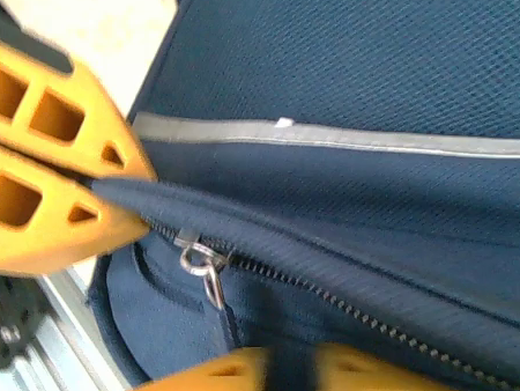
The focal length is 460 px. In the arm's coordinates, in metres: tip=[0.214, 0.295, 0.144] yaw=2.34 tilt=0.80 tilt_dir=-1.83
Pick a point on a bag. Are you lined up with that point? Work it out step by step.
Bag: pixel (401, 120)
Spot straight below the gripper: (298, 364)
Error right in the picture ≈ 0.021 m
Error up in the picture ≈ 0.055 m
Picture right, in the arm's axes = (cos(yaw), sin(yaw)) = (cos(2.34), sin(2.34)) = (-0.696, 0.718)
Picture up, in the arm's axes = (-sin(yaw), cos(yaw)) = (-0.718, -0.696)
Move = error right × picture right + error up × picture up = 0.021 × (-0.696, 0.718) + 0.055 × (-0.718, -0.696) = (-0.054, -0.023) m
Goal = tip + move = (0.214, 0.295) + (-0.054, -0.023) = (0.160, 0.272) m
Length of the move = √((-0.054)² + (-0.023)²) = 0.059 m
Lined up (within 0.02 m)? 0.059 ≥ 0.02, so no
